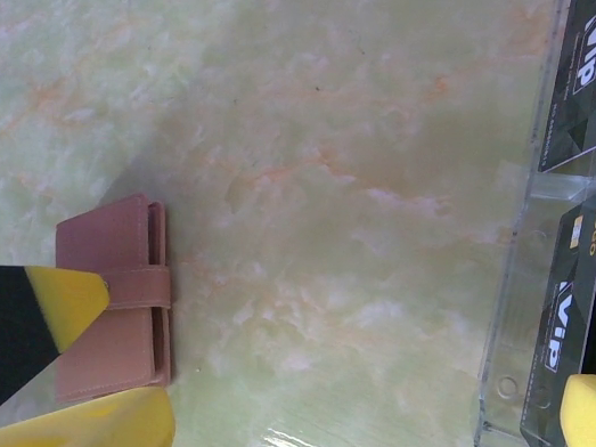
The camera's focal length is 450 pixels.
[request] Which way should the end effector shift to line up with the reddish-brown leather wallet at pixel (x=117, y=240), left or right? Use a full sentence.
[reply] In this image, the reddish-brown leather wallet at pixel (x=117, y=240) sits on the gripper's left.
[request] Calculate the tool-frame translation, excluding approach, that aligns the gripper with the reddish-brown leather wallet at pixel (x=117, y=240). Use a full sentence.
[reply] The sideways and vertical offset from the gripper's axis to the reddish-brown leather wallet at pixel (x=117, y=240) is 13.5 centimetres to the left and 3.6 centimetres down.
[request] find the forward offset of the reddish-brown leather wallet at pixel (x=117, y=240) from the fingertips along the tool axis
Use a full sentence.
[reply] The along-axis distance from the fingertips to the reddish-brown leather wallet at pixel (x=117, y=240) works out to 15.0 centimetres.
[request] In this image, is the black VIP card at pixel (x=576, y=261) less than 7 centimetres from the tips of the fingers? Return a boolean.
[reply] False
